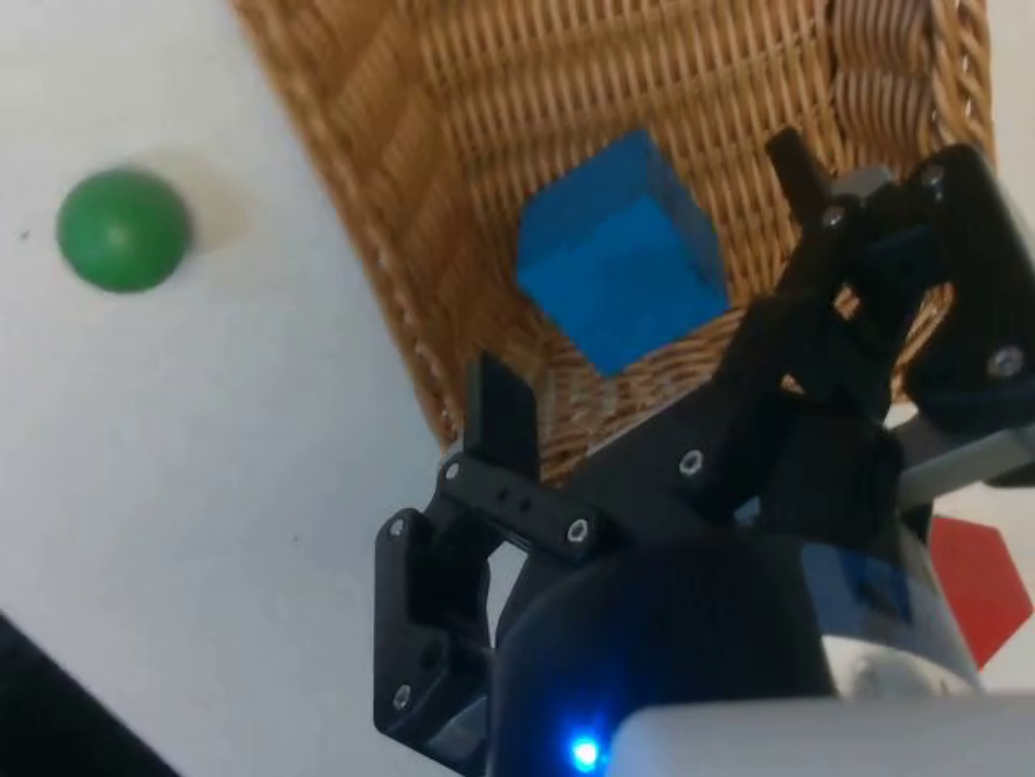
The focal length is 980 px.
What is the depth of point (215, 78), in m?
0.34
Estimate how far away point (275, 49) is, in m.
0.27
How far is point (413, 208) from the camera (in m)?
0.32
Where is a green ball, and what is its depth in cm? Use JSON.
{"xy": [123, 222], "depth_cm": 33.7}
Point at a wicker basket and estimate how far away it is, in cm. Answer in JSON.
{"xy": [440, 109], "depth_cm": 32.9}
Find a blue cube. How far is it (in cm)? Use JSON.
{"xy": [620, 259], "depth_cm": 29.8}
